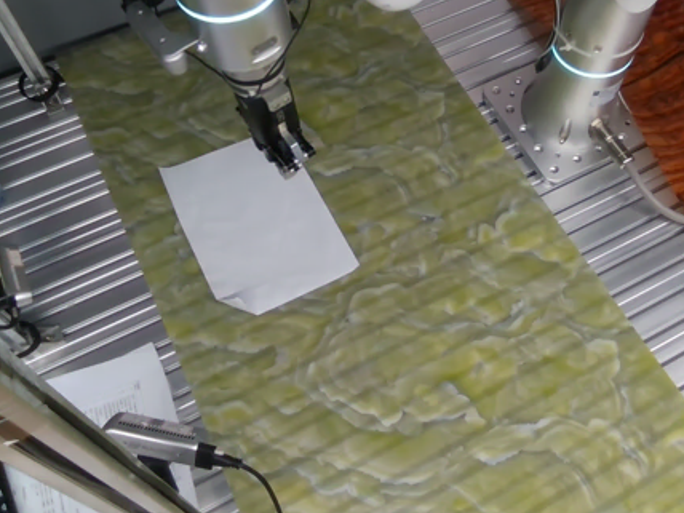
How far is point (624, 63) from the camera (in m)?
1.070
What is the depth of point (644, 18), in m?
0.998
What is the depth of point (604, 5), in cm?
96.7
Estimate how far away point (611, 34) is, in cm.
100.5
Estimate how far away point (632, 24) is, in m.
0.994
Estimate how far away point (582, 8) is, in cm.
99.6
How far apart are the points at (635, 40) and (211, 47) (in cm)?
60.9
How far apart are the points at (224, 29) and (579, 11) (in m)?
0.524
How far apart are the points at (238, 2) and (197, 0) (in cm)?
3.6
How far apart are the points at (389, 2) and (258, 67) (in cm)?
17.4
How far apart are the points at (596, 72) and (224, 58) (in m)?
0.578
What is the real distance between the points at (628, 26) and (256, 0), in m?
0.548
